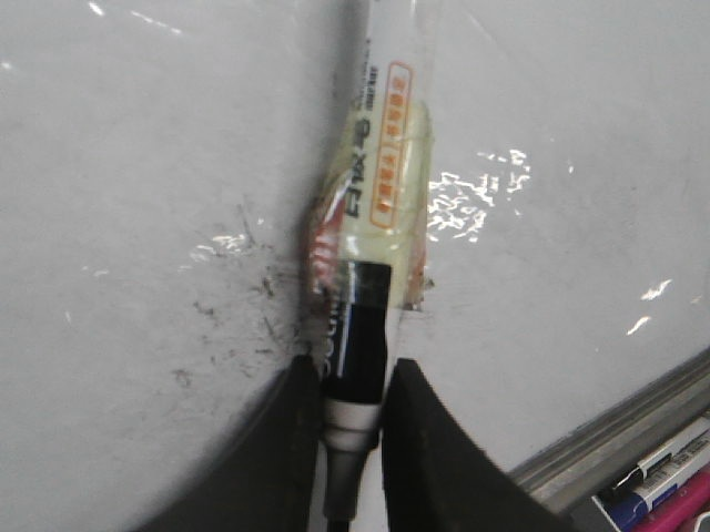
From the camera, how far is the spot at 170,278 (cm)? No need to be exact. about 12cm
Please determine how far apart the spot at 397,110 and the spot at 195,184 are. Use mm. about 46mm
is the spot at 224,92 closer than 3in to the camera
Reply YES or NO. NO
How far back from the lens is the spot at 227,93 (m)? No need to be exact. about 0.12m
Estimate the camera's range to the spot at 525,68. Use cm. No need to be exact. about 17cm
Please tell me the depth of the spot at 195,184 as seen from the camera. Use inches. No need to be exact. about 5in
